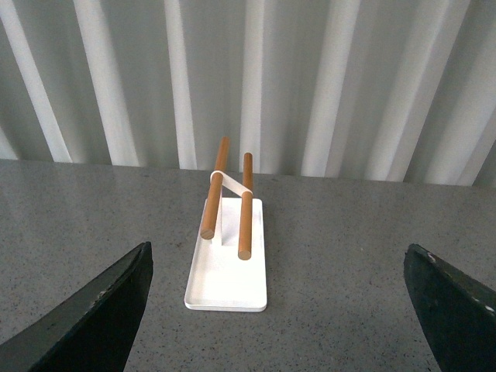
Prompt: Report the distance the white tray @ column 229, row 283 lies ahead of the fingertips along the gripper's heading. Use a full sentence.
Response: In the gripper's forward direction, the gap from the tips to the white tray @ column 229, row 283 measures 23.1 centimetres.

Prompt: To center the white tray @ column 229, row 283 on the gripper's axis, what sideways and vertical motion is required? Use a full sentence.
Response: Aligning the claw with the white tray @ column 229, row 283 in gripper coordinates takes 3.5 centimetres left and 25.7 centimetres down.

